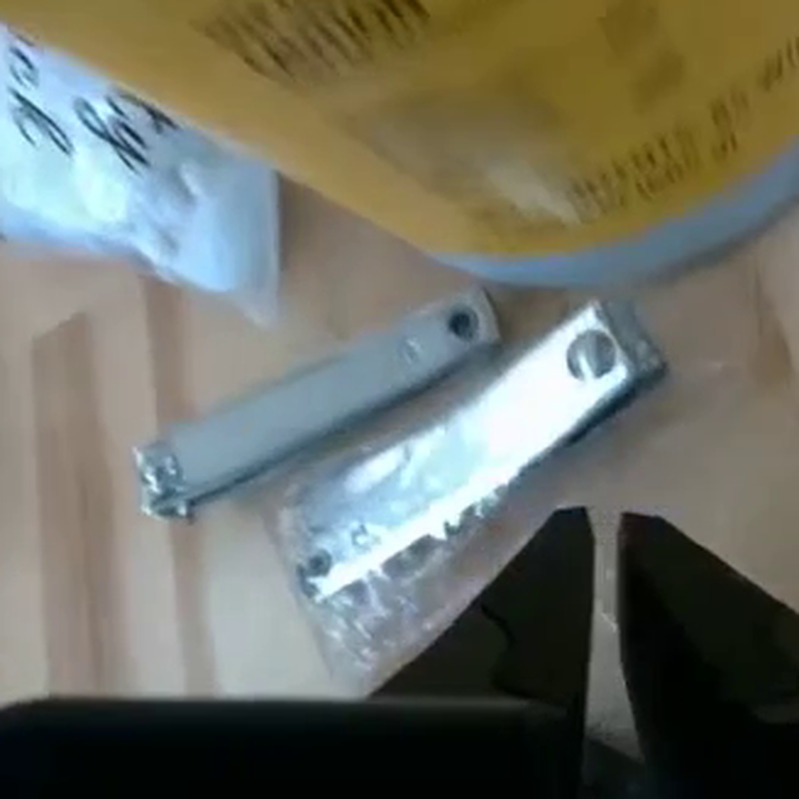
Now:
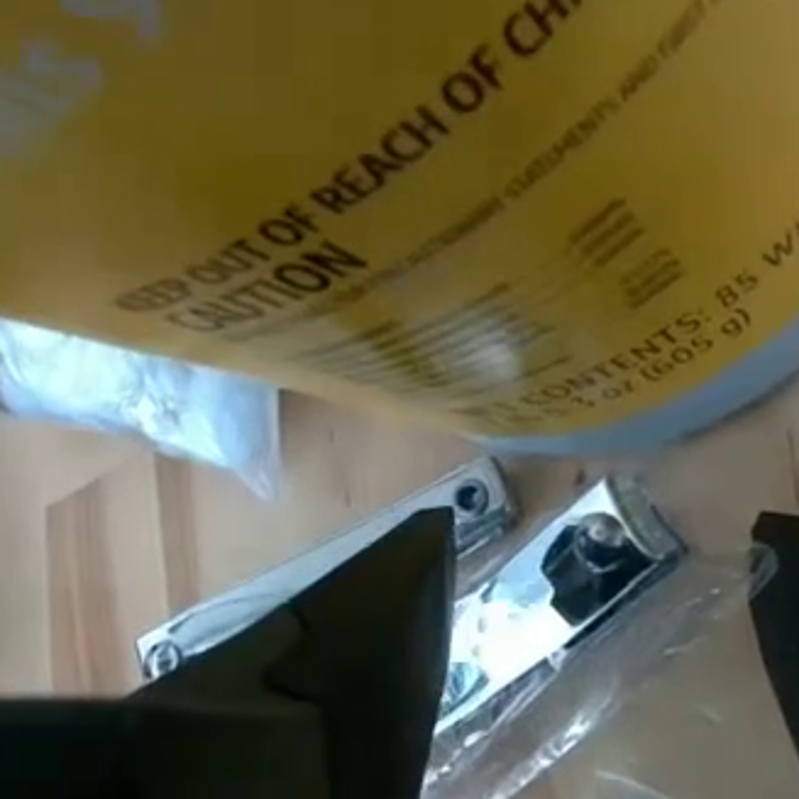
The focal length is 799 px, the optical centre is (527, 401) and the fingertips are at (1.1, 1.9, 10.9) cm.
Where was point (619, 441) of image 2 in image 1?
[603, 270]
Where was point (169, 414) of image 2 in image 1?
[167, 240]
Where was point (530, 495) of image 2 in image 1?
[517, 324]
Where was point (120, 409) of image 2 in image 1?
[118, 231]
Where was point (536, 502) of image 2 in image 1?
[523, 330]
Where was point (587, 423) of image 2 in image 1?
[580, 244]
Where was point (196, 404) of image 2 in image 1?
[196, 227]
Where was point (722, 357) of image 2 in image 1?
[707, 183]
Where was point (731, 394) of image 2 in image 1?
[709, 229]
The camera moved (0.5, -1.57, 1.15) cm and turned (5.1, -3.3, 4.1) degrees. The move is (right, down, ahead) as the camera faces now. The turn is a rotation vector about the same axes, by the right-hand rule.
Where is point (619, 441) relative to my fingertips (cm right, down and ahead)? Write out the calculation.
In image 1: (603, 270)
Lens distortion: small
With the camera's turn undone = (603, 270) rotated by (-5.1, 3.3, -4.1) degrees = (642, 335)
Parallax in y = 335 - 441 = -106 px
Pixels from centre = 335 - 401 = -66 px
Depth = (focal length * move down - pixels from centre * move ahead) / parallax = (799 * (-1.57) - (-66) * 1.15) / (-106) = (-1254.43 - (-75.9)) / (-106) = -1178.53 / (-106) = 11.1 cm
Right of the camera = (x - centre x) * depth / focal length = (619 - 527) * 11.1 / 799 = 1.3 cm
Down from the camera = (y - centre y) * depth / focal length = (441 - 401) * 11.1 / 799 = 0.6 cm
Offset = (right, down, depth) - fingertips = (1.3, 0.6, 11.1) - (1.1, 1.9, 10.9) = (0.2, -1.3, 0.2) cm
If I closed now, would that point be between the fingertips? maybe
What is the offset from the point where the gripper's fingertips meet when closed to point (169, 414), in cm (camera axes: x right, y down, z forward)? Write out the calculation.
In image 1: (167, 240)
Lens distortion: small
With the camera's turn undone = (167, 240) rotated by (-5.1, 3.3, -4.1) degrees = (217, 339)
Parallax in y = 339 - 414 = -75 px
Pixels from centre = 339 - 401 = -62 px
Depth = (focal length * move down - pixels from centre * move ahead) / parallax = (799 * (-1.57) - (-62) * 1.15) / (-75) = (-1254.43 - (-71.3)) / (-75) = -1183.13 / (-75) = 15.8 cm
Right of the camera = (x - centre x) * depth / focal length = (169 - 527) * 15.8 / 799 = -7.1 cm
Down from the camera = (y - centre y) * depth / focal length = (414 - 401) * 15.8 / 799 = 0.3 cm
Offset = (right, down, depth) - fingertips = (-7.1, 0.3, 15.8) - (1.1, 1.9, 10.9) = (-8.2, -1.6, 4.9) cm
If I closed now, would that point be between the fingertips? no
